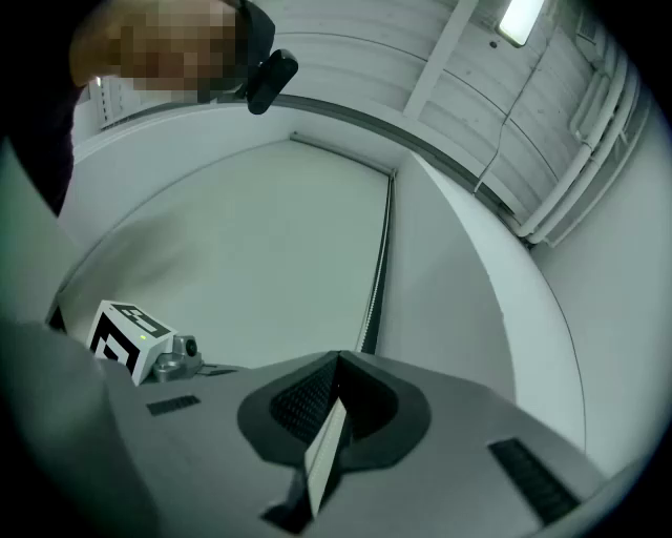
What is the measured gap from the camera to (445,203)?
26.4 centimetres

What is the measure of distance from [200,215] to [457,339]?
58.8 centimetres

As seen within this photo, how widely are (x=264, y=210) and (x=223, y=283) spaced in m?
0.246

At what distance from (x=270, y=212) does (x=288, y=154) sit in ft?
1.796

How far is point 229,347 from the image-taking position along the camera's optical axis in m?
0.218

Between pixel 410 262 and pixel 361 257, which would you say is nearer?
pixel 410 262

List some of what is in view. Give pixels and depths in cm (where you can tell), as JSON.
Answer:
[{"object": "chain", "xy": [378, 272]}, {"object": "blind", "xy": [243, 241], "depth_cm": 34.3}]

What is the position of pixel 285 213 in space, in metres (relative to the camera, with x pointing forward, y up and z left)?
(0.440, 0.160, 0.154)

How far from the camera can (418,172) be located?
50.1cm

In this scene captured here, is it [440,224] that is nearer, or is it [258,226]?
[440,224]

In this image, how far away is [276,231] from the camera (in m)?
0.391

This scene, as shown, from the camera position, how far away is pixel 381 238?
514 millimetres

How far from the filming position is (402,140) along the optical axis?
3.124ft

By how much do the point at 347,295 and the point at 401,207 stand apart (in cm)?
41.1

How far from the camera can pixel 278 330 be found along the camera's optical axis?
0.262m

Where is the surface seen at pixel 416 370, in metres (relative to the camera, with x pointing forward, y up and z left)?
(0.069, -0.053, -0.041)

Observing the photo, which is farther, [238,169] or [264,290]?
[238,169]

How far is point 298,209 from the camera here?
0.470 metres
